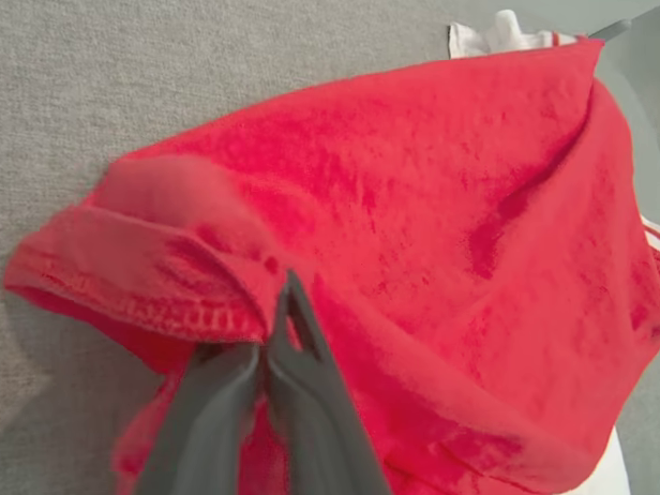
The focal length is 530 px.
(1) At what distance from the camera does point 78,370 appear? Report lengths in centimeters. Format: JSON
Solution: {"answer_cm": 13.8}
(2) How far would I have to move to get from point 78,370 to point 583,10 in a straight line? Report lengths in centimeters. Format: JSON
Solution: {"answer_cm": 117.4}
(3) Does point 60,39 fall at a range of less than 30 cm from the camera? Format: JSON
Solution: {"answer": true}
